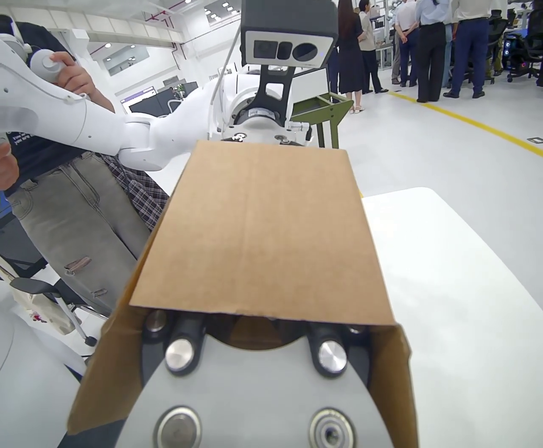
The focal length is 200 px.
<question>carton visible?</question>
<answer>yes</answer>
